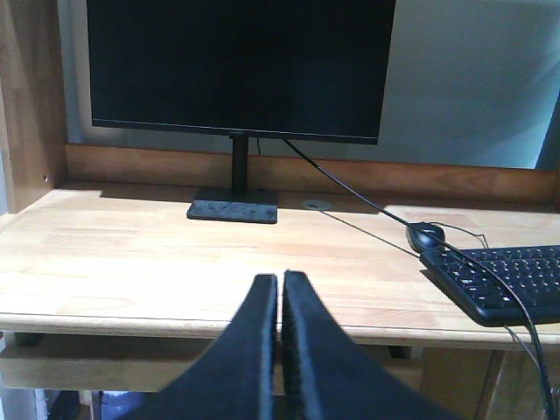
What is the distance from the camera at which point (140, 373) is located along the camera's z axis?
569mm

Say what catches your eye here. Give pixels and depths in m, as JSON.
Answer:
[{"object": "monitor screen", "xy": [236, 66], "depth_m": 0.799}]

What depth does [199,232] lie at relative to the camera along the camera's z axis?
746 millimetres

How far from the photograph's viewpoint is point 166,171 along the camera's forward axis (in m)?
1.025

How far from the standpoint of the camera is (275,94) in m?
0.803

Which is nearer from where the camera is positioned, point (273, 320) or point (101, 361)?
point (273, 320)

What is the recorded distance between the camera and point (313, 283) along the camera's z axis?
0.619 meters

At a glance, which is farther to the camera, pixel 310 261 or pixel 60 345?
pixel 310 261

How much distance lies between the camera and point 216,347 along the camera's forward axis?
76 mm

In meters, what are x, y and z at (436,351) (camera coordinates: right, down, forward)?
(0.192, 0.196, 0.552)

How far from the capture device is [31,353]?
0.556 m

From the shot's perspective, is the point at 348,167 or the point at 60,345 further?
the point at 348,167

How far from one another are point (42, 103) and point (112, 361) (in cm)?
55.8

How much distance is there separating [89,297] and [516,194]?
950mm

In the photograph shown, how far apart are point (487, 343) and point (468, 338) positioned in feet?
0.082

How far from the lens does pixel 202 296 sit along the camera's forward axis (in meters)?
0.564

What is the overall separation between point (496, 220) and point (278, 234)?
48.1 centimetres

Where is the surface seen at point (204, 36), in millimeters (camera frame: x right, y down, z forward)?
(-142, -289, 782)
